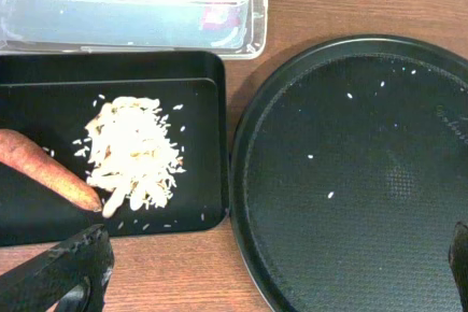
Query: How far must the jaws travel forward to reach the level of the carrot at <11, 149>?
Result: 19.8 cm.
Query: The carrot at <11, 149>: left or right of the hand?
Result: Left.
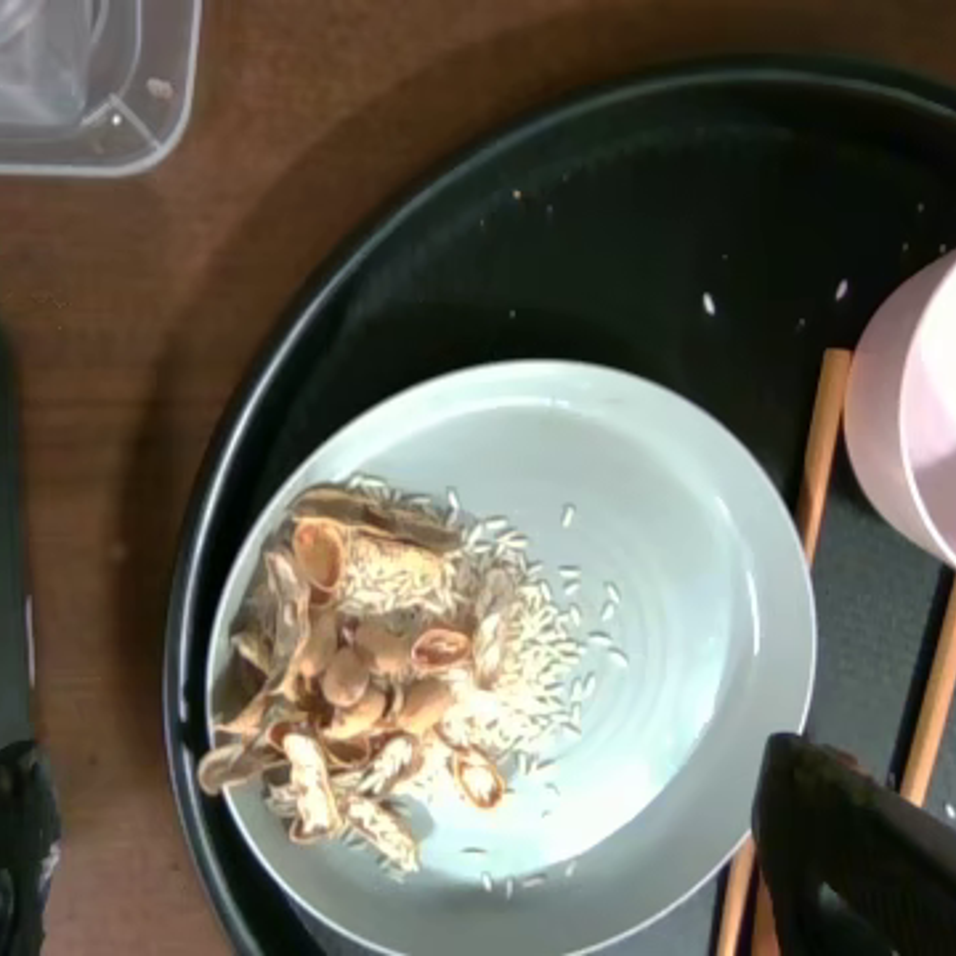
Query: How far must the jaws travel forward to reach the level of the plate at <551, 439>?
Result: 16.9 cm.
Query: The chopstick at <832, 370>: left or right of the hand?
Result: Right.
